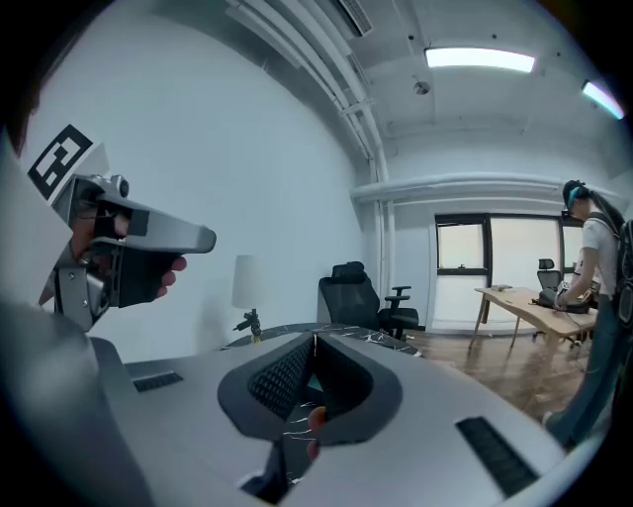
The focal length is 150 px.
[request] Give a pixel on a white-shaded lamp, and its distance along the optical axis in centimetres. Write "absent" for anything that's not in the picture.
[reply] (x=243, y=279), 44 cm
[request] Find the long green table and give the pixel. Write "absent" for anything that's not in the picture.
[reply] absent
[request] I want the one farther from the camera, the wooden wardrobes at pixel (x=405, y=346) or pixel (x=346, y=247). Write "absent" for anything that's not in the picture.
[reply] absent
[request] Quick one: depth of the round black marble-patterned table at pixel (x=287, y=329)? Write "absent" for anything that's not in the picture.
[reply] 74 cm
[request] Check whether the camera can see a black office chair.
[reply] yes
